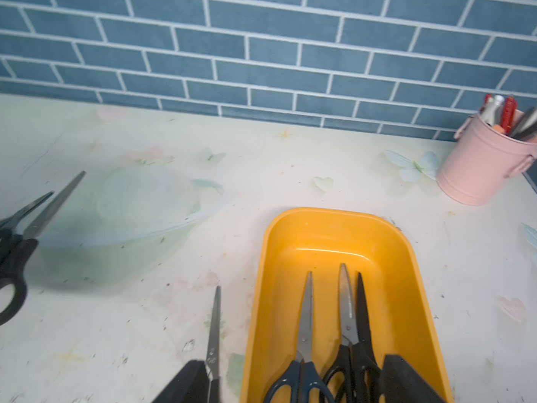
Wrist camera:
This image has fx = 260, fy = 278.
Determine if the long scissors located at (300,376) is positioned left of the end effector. No
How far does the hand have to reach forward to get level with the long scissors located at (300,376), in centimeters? 9.8cm or so.
